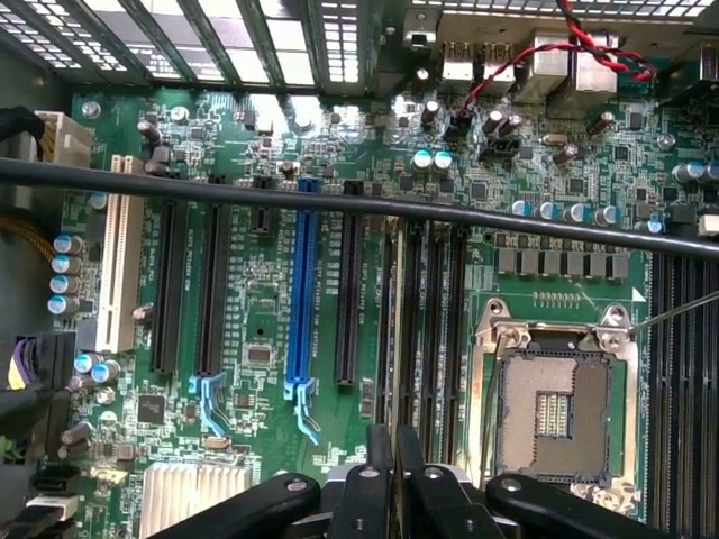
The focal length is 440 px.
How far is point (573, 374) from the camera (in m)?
0.200
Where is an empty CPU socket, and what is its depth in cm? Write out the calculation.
Position in the image: (556, 409)
Edge pixels: (498, 415), (601, 418)
Size in the image = sqrt((601 - 498)^2 + (418 - 415)^2) = 103 px
True size ≈ 4.7 cm
Distance = focal length * true size / size in the image = 440 * 4.7 / 103 = 20.1 cm
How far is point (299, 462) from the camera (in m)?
0.199
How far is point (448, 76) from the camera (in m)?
0.192
